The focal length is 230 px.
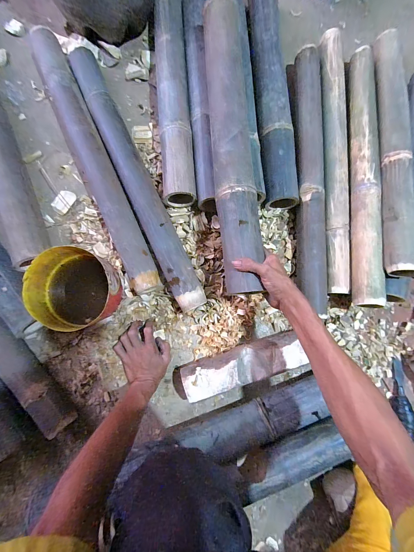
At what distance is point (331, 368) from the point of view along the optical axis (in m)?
0.309

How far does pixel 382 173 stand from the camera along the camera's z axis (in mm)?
506

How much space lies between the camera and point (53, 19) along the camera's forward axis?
569mm

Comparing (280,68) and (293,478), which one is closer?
(293,478)

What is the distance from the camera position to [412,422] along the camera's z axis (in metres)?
0.479

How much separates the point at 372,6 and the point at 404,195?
2.029ft

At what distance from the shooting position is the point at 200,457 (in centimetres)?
41.8

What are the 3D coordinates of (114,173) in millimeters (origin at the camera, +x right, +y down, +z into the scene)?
(-198, -218, 497)

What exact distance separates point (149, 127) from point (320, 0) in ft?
1.996

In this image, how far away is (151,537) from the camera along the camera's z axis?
34.4 cm

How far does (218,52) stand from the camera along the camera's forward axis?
44.1 cm

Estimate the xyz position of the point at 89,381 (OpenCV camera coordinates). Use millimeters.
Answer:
(-251, 225, 497)

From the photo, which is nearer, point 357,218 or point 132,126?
point 357,218

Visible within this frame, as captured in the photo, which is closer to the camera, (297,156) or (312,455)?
(312,455)

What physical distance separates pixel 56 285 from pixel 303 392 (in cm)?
56.8

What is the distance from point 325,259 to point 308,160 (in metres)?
0.223

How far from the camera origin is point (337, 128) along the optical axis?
1.753ft

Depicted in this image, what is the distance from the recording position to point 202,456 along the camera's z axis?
41.9 centimetres

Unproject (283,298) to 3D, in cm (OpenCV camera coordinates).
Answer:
(12.3, 3.6, 37.3)

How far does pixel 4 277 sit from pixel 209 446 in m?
0.494

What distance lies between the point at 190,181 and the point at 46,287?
1.203ft
